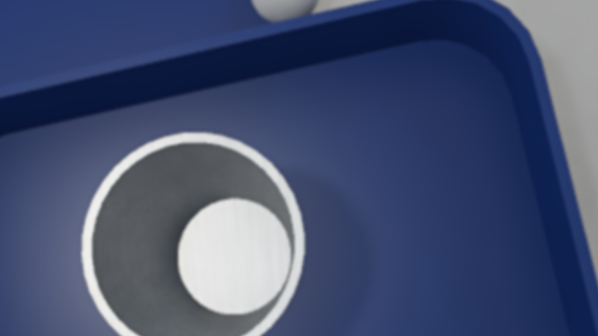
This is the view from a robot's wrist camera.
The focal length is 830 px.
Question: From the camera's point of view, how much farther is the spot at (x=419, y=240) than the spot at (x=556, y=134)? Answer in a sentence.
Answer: Taking the spot at (x=556, y=134) as the reference, the spot at (x=419, y=240) is farther away by 5.6 centimetres.

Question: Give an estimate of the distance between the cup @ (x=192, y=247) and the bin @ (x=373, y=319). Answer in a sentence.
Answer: Measured point to point, the cup @ (x=192, y=247) and the bin @ (x=373, y=319) are 9.2 centimetres apart.

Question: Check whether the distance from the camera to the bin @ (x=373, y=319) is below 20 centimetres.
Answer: no

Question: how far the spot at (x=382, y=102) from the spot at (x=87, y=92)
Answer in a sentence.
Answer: The direct distance between the spot at (x=382, y=102) and the spot at (x=87, y=92) works out to 13.9 centimetres.

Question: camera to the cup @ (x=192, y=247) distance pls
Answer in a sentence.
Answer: The estimated depth of the cup @ (x=192, y=247) from the camera is 39.6 centimetres.

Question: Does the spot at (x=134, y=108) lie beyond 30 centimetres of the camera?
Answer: yes

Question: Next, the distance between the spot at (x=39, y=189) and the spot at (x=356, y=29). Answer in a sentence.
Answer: The Euclidean distance from the spot at (x=39, y=189) to the spot at (x=356, y=29) measures 17.8 centimetres.

